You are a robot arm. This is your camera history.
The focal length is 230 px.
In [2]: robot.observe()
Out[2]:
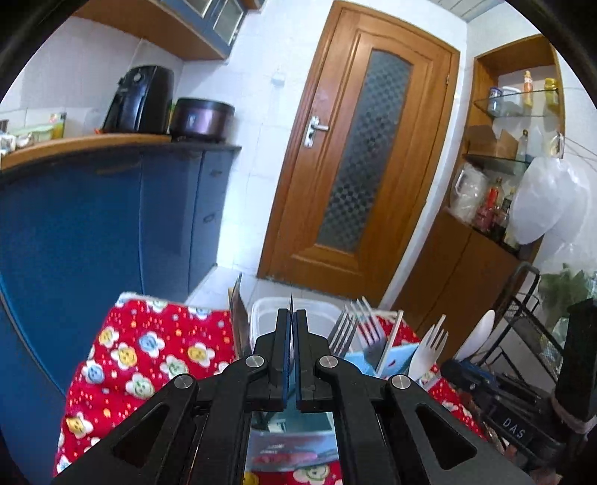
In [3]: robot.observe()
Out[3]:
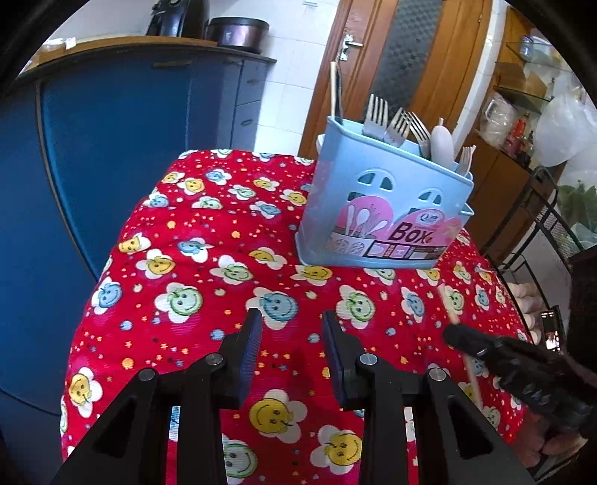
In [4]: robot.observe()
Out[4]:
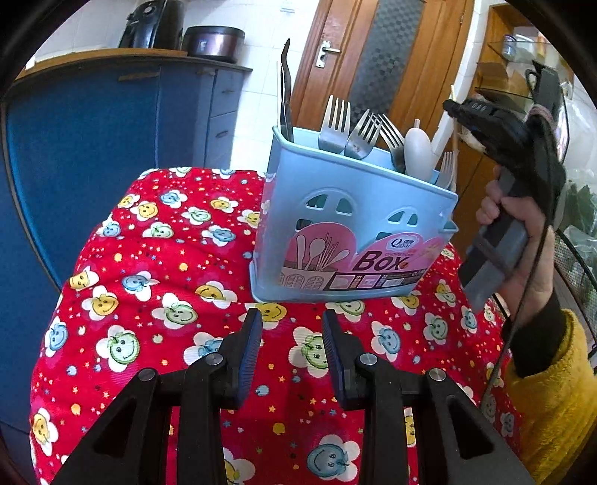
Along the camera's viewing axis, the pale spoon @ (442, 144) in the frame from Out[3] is 17 centimetres out.
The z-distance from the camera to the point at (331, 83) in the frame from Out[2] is 99 centimetres.
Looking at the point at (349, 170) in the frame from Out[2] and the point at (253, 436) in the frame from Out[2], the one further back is the point at (349, 170) in the frame from Out[2].
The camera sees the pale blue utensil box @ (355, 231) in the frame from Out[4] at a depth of 15 centimetres.
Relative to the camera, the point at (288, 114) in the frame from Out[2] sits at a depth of 109 centimetres.
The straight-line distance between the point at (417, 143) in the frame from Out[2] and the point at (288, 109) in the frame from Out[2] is 76 centimetres.
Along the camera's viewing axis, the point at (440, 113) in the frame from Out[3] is 97 centimetres out.
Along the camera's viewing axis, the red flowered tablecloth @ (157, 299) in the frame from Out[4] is 17 centimetres out.
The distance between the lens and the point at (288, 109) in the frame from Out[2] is 108 centimetres.
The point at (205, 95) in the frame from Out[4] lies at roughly 71 centimetres from the camera.
